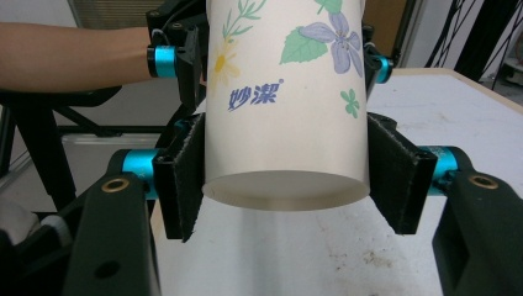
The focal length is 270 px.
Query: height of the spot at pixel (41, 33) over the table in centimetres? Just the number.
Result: 12.0
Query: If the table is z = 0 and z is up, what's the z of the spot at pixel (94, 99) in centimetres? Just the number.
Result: 2.2
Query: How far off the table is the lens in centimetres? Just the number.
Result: 19.3
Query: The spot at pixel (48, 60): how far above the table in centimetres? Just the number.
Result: 9.4
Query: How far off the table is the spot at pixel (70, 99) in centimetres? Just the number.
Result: 2.7
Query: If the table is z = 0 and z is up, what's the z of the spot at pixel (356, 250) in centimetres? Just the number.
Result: 0.0
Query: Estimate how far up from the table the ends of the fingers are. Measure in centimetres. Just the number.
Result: 12.1
